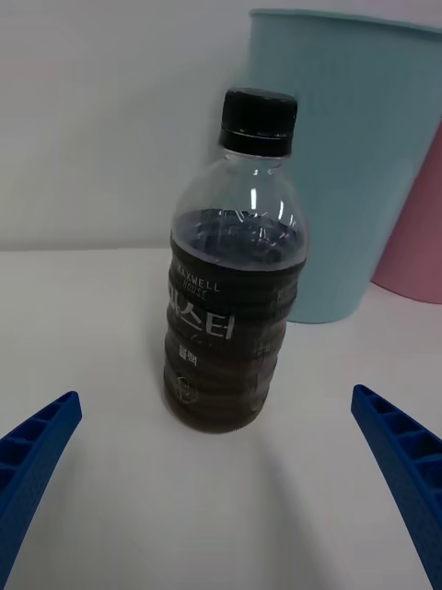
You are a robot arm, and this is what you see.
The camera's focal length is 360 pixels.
Looking through the camera, the light blue bin is about twenty-five centimetres away.
The breadth of the PET bottle is about six centimetres.
